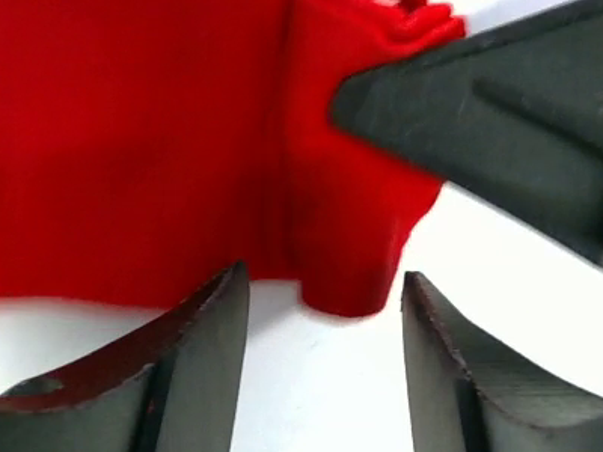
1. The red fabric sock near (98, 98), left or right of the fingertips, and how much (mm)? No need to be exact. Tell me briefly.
Something like 51 millimeters to the left.
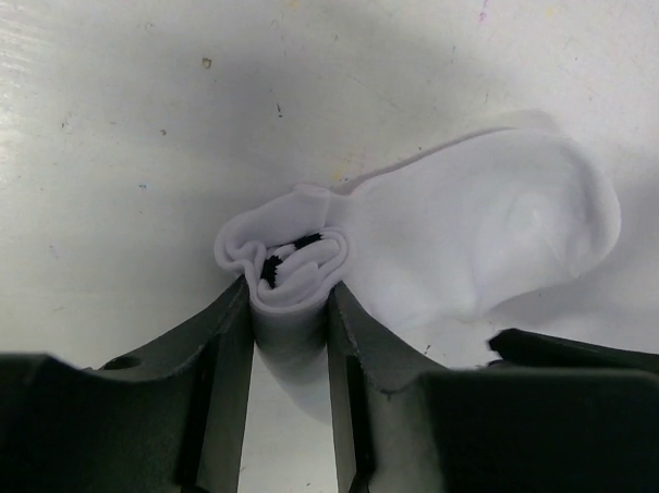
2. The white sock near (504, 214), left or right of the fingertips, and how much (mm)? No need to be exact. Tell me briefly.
Something like 95 millimeters to the right.
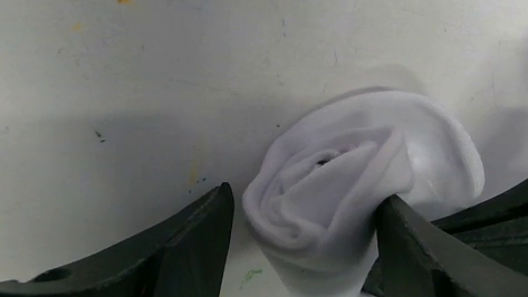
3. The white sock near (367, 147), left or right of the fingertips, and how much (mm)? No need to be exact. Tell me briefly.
Something like 22 millimeters to the right.
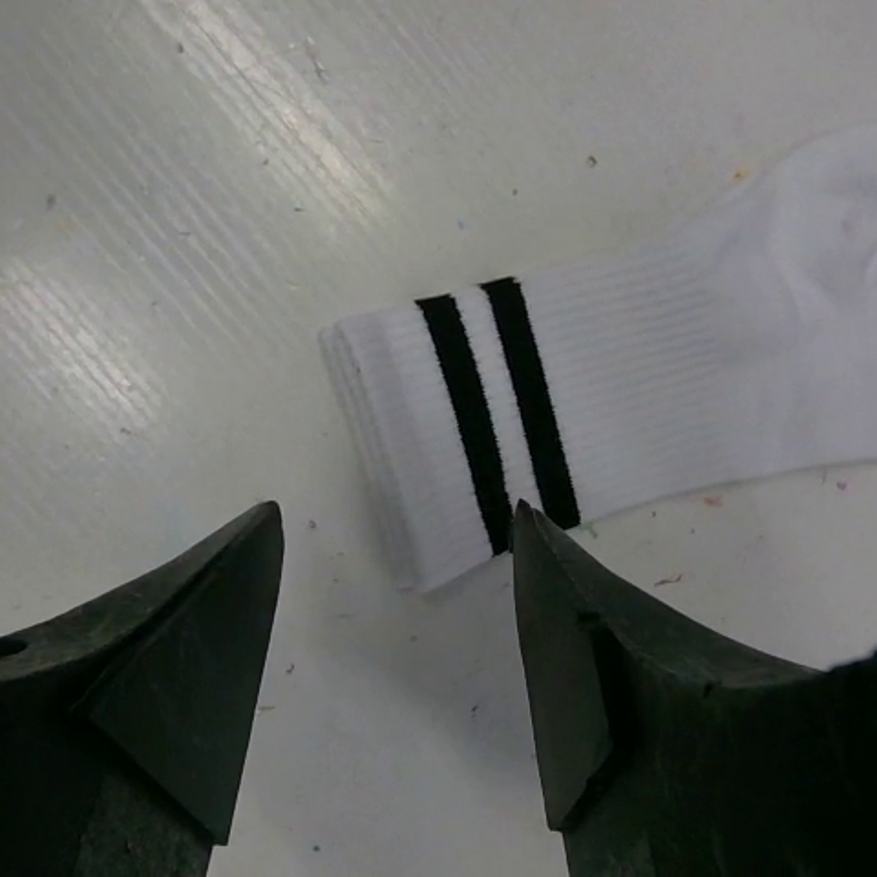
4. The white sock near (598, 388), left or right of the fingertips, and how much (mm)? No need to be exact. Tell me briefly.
Something like 55 millimeters to the right.
